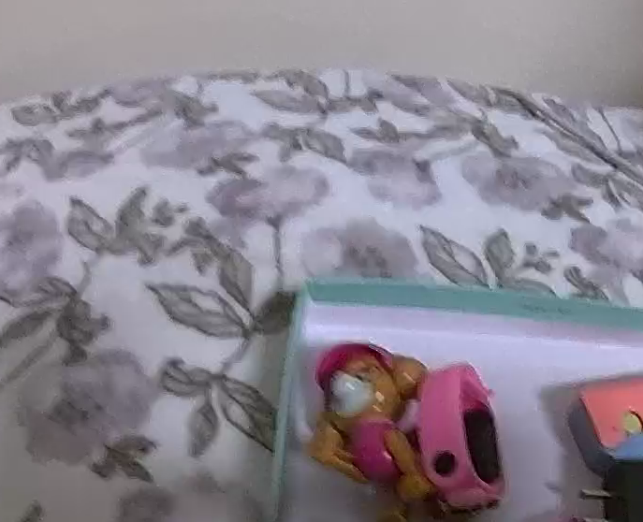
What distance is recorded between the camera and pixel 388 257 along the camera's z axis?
30.7cm

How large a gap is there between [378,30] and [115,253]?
0.873 ft

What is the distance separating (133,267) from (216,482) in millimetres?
134

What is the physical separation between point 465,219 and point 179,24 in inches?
11.31

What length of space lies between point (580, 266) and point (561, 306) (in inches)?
2.63

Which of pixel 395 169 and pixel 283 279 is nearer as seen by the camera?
pixel 283 279

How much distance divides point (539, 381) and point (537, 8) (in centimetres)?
32.2

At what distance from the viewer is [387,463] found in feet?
0.621

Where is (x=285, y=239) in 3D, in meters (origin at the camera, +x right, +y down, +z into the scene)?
(-0.020, -0.012, 0.316)

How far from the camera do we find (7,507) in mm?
216

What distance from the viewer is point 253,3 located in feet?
1.399

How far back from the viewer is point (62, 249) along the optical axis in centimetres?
31.9

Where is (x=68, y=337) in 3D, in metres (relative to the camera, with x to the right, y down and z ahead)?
(-0.131, 0.030, 0.277)

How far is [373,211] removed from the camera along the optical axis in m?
0.331

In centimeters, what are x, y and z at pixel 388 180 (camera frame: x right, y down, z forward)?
(3.9, -5.0, 35.1)

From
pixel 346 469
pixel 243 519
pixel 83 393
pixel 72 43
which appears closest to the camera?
pixel 346 469

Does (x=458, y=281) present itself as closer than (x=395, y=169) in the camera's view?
Yes

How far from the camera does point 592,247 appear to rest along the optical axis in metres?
0.318

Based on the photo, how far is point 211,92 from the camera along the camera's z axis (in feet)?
1.399

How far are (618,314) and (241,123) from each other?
0.897 ft

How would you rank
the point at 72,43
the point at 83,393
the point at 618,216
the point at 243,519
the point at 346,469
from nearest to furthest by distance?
the point at 346,469, the point at 243,519, the point at 83,393, the point at 618,216, the point at 72,43

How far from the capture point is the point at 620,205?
0.348 m

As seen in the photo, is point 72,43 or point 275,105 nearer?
point 275,105
